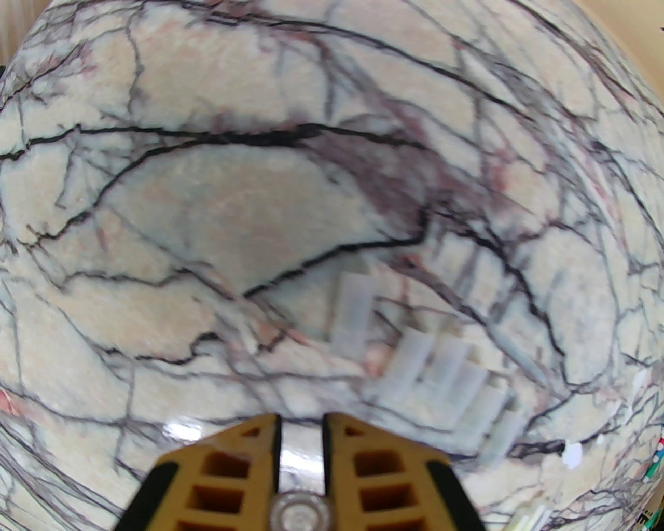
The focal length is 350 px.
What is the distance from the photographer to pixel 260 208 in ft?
0.501

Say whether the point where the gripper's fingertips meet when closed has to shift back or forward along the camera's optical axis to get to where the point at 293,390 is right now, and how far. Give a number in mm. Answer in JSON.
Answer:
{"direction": "forward", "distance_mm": 59}

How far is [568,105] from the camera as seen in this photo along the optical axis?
0.566ft

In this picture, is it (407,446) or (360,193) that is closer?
(407,446)

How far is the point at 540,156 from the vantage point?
0.548 ft

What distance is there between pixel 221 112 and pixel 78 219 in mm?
89

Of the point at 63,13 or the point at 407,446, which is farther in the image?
the point at 63,13

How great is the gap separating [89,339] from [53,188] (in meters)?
0.082

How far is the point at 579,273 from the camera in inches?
6.57

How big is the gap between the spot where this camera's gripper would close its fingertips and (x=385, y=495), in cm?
4.1

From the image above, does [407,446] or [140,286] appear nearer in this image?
[407,446]

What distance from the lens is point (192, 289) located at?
5.88 inches

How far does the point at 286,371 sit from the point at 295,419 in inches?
1.01

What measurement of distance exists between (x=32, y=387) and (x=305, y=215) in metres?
0.183

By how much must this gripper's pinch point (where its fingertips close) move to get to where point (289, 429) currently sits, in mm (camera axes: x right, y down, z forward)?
(-1, 38, 59)

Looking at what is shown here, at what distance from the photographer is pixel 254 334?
15.1cm

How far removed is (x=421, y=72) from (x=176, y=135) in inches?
5.25

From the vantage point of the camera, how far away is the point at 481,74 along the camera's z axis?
16.6 centimetres

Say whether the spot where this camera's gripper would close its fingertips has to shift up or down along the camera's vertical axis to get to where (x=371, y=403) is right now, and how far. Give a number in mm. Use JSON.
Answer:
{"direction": "down", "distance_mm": 26}

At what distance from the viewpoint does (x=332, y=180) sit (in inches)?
6.13

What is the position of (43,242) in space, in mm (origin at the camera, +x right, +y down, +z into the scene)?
(-137, -6, 143)

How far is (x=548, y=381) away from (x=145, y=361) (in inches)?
9.14

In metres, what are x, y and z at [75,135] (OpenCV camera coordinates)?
(-0.121, -0.064, 0.146)

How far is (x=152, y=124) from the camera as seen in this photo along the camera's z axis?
0.492ft

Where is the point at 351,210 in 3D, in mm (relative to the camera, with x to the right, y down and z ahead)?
(23, -20, 156)
